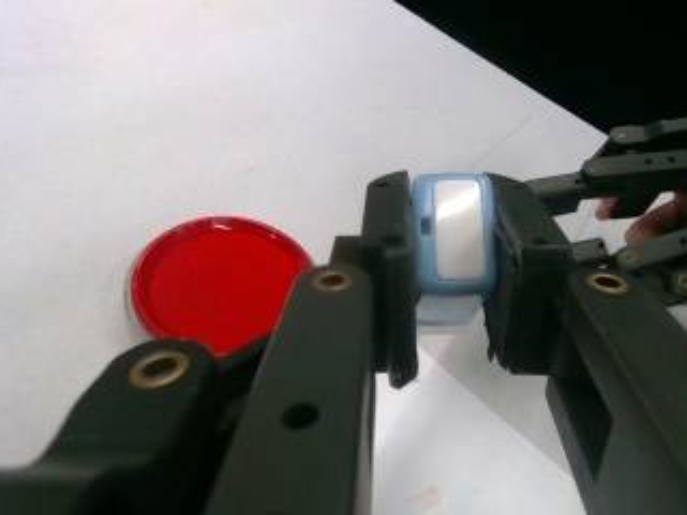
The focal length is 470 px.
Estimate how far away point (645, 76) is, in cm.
63.7
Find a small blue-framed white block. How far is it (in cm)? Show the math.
Pixel: (451, 196)
Edge pixels: (452, 174), (457, 322)
Size in pixels = sqrt((457 - 452)^2 + (322 - 174)^2) = 148 px
True size ≈ 3.3 cm
Distance from the camera = focal length * true size / size in pixels = 470 * 3.3 / 148 = 10.5 cm
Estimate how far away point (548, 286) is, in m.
0.08
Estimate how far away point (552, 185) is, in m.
0.21
